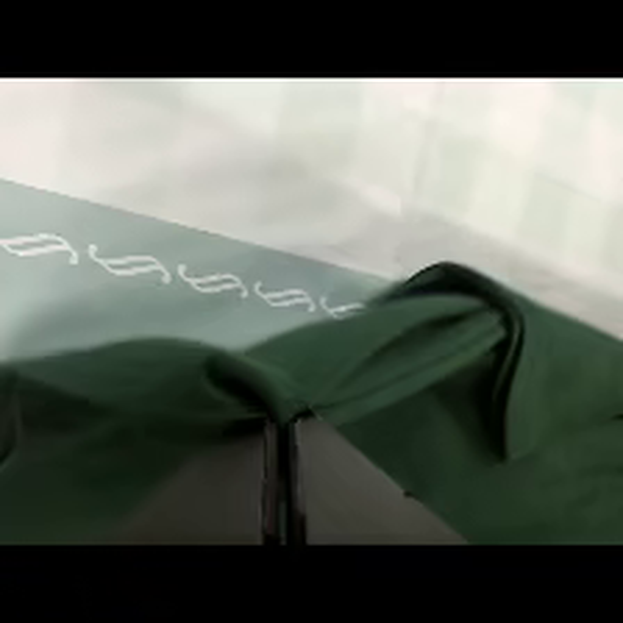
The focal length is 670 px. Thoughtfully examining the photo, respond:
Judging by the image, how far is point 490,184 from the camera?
1.095 ft

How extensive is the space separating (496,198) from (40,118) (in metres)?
0.221

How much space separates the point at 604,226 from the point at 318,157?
0.206 metres

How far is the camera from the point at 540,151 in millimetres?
349

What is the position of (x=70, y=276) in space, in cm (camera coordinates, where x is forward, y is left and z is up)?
(23.1, 7.6, 1.6)

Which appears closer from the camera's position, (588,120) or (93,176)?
(93,176)

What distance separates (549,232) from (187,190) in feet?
0.700

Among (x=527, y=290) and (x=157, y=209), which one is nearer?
(x=157, y=209)

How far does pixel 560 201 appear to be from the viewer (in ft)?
1.195

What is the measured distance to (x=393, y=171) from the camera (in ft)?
0.983

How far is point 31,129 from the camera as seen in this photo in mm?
217

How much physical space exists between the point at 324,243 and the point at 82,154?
106 millimetres

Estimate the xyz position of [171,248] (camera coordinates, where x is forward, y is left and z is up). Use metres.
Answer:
(0.249, 0.044, 0.027)

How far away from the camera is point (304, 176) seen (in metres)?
0.275

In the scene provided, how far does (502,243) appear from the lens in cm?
34.6

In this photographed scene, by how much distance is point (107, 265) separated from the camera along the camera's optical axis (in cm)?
23.7

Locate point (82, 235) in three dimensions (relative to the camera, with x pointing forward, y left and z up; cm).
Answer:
(23.1, 7.2, 3.0)

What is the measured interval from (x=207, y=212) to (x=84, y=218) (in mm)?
46

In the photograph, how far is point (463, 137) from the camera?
12.55 inches

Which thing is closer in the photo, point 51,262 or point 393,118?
point 51,262
